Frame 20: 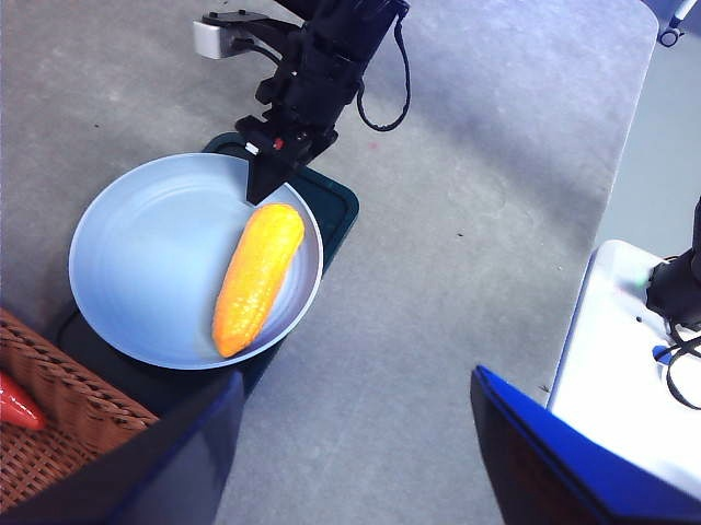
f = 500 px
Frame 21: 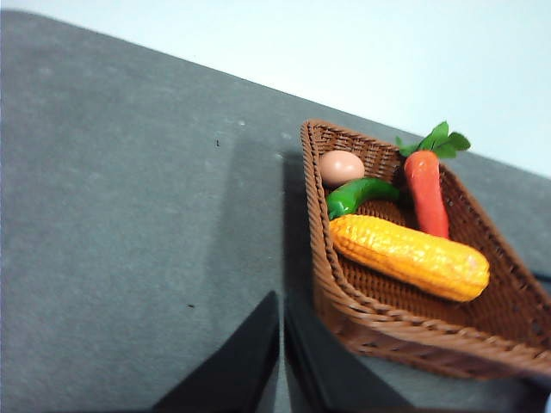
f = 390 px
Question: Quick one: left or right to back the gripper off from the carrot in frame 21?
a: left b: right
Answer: a

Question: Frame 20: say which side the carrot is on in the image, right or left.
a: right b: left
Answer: b

